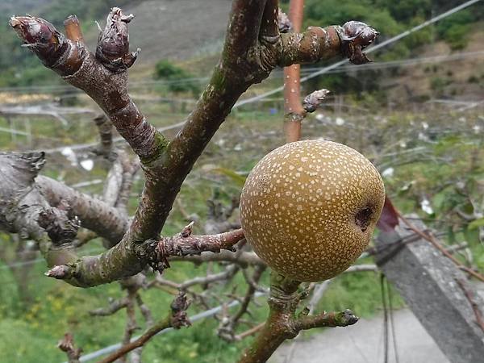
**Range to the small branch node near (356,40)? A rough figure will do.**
0.26 m

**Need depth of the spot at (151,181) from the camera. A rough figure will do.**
0.30 m

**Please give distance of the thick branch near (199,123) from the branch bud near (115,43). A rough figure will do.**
0.04 m

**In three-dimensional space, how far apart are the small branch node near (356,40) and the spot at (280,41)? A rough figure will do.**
0.03 m

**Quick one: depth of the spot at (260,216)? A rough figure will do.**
0.34 m

